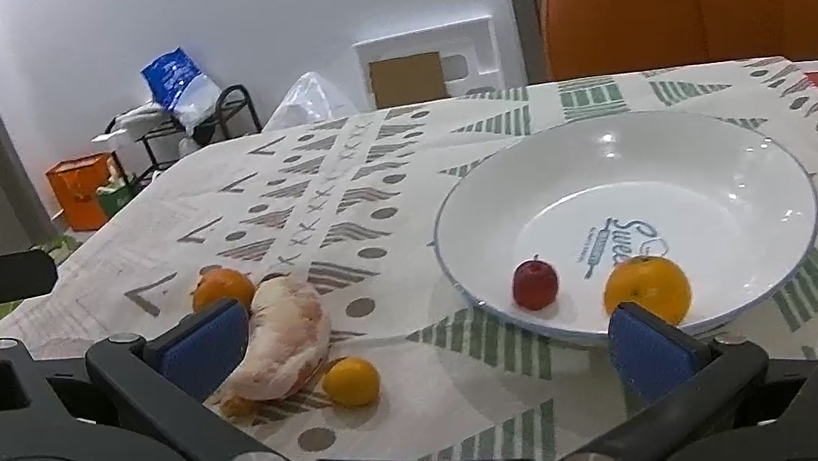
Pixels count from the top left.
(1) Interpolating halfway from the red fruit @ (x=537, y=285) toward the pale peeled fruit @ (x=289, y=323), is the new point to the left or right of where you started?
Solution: Left
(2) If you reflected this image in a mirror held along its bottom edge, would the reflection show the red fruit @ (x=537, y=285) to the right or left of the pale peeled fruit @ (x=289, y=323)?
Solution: Right
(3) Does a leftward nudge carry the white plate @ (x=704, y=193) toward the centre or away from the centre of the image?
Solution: Toward the centre
